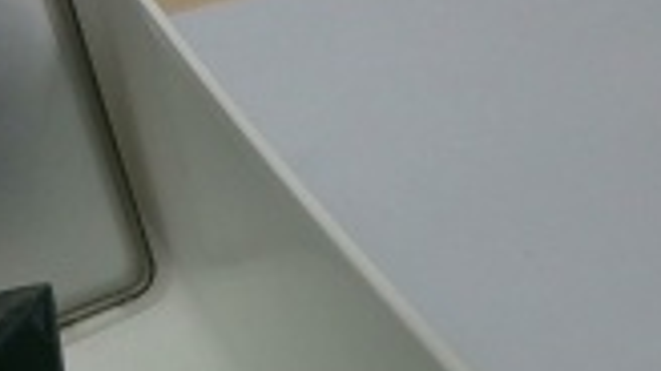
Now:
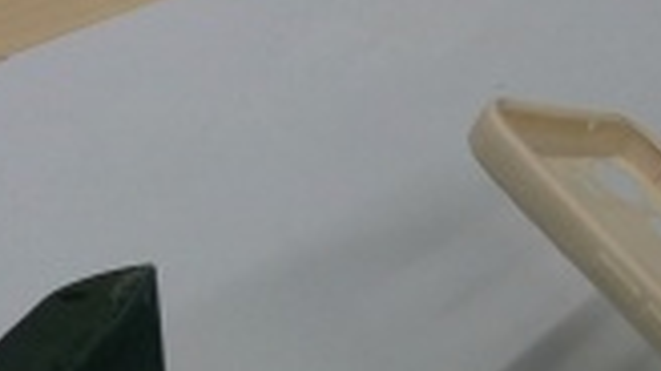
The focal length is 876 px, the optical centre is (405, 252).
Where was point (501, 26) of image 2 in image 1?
out of view
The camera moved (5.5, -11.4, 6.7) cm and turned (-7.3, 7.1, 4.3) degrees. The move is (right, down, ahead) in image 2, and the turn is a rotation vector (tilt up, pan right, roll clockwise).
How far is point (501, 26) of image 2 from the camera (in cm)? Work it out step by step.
In image 1: out of view, so can't triangulate
Estimated depth ≈ 40.0 cm
